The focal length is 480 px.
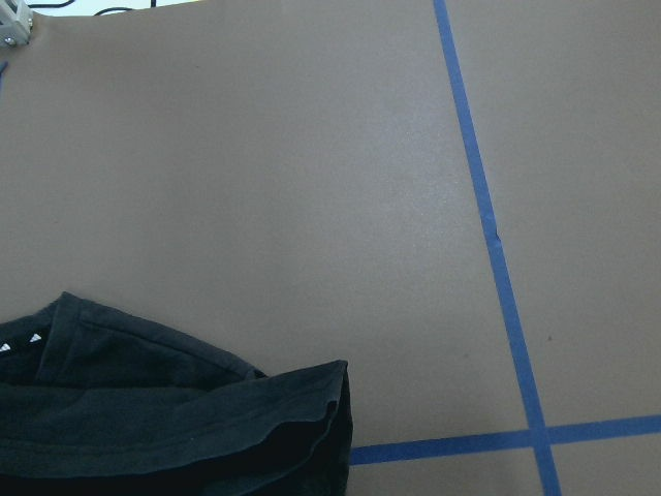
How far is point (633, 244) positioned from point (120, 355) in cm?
35.8

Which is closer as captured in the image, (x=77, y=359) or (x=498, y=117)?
(x=77, y=359)

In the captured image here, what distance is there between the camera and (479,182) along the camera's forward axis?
0.353m

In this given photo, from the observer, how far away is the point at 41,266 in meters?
0.357

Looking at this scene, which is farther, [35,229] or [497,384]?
[35,229]

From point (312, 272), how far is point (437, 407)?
12.1 centimetres

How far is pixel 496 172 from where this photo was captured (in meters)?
0.355

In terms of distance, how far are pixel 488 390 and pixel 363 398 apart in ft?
0.257

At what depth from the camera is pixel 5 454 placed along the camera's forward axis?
11.83 inches

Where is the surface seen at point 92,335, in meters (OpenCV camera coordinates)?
(-0.165, 0.061, 0.329)

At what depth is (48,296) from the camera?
0.348 meters

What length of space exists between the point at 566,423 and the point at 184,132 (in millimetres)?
345

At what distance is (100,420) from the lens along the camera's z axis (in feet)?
1.014

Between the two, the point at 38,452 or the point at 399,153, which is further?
the point at 399,153

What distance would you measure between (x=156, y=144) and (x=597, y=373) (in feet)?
1.182

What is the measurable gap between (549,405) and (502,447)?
0.130 feet

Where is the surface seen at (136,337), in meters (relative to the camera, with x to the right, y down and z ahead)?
(-0.134, 0.062, 0.328)

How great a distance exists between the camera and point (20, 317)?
343 millimetres

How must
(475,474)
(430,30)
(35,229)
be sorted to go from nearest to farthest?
(475,474) < (35,229) < (430,30)

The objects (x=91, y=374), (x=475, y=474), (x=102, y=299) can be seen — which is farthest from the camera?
(x=102, y=299)

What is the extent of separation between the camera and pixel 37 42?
436mm

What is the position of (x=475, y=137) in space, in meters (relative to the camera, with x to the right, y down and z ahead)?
(0.111, -0.083, 0.367)

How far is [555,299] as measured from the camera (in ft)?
1.038
